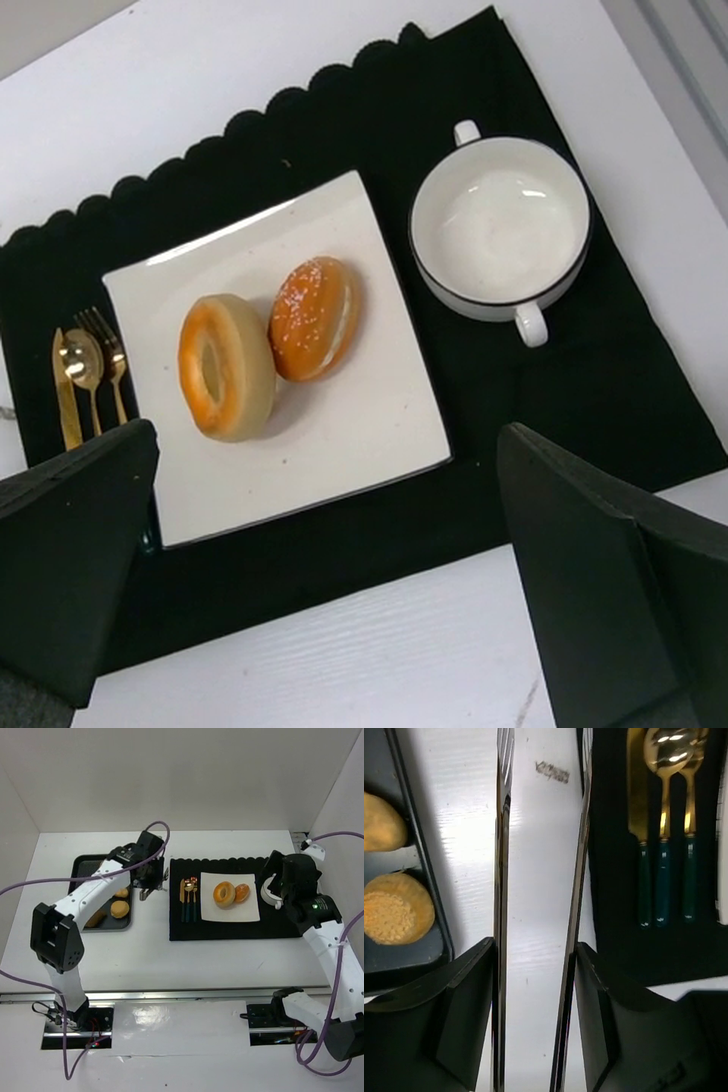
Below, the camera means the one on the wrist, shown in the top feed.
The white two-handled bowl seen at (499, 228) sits 11 inches from the gripper's fingertips.
